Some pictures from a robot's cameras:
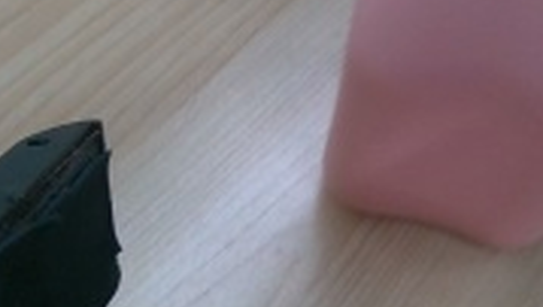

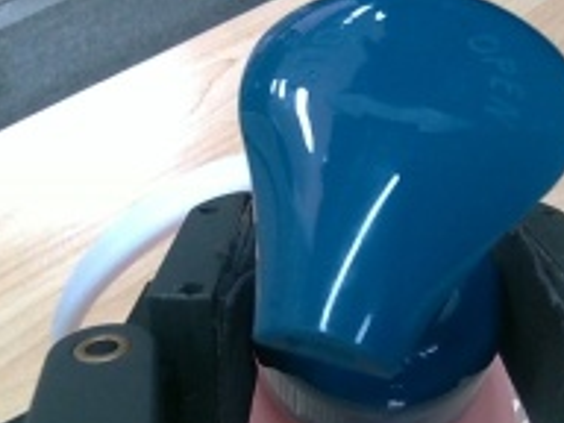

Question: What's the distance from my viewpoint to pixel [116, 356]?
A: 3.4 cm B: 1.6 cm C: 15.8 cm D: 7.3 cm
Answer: D

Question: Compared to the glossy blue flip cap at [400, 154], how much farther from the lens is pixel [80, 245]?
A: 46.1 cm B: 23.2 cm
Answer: B

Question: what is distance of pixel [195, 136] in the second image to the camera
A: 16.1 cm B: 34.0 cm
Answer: B

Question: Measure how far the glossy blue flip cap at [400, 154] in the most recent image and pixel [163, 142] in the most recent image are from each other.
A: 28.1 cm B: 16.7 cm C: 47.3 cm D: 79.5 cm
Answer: A

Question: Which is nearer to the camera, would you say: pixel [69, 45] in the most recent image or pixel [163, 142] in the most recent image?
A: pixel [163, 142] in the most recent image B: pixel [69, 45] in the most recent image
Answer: A

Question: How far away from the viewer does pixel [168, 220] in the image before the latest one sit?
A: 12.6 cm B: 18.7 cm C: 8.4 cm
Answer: B

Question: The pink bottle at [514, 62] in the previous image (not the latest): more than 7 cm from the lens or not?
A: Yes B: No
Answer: A

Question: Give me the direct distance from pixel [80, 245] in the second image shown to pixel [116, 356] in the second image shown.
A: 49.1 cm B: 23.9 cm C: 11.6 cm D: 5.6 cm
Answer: B

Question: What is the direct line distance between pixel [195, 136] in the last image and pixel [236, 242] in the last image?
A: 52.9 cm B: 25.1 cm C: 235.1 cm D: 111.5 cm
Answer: B

